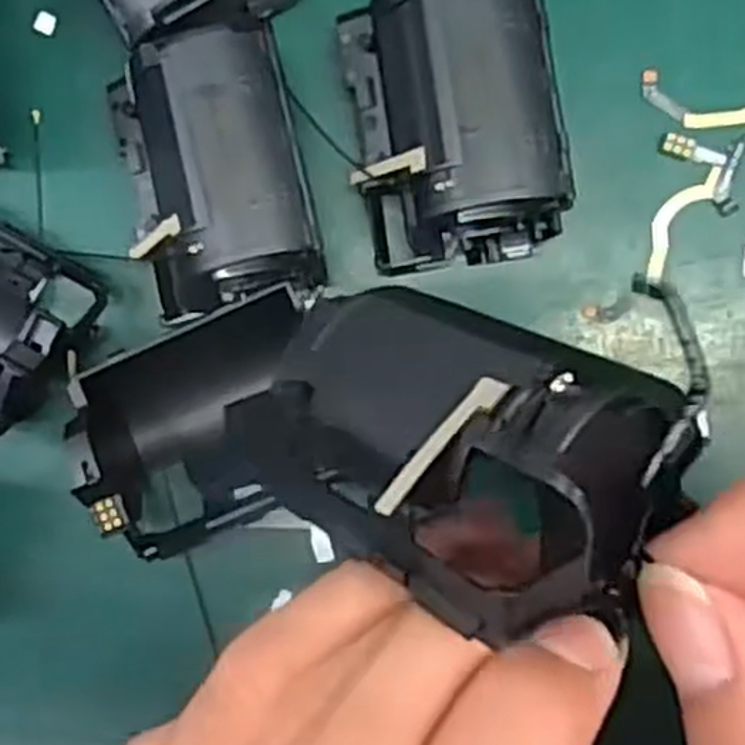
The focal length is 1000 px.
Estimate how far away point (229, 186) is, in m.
0.242
